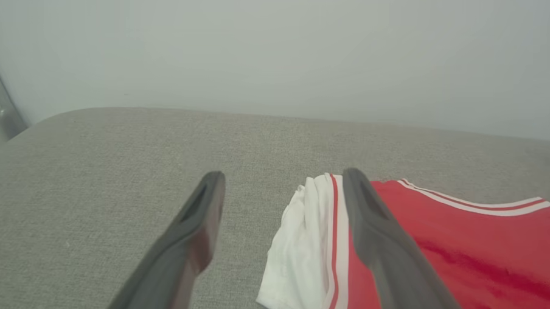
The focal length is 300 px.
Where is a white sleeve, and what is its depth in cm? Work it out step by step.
Pixel: (295, 281)
Opposite edges: (271, 245), (329, 259)
Size in pixels = sqrt((329 - 271)^2 + (259 - 245)^2) = 60 px
True size ≈ 4.7 cm
Depth = focal length * true size / size in pixels = 300 * 4.7 / 60 = 23.5 cm
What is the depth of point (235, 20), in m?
0.545
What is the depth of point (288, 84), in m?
0.611
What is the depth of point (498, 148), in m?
0.419
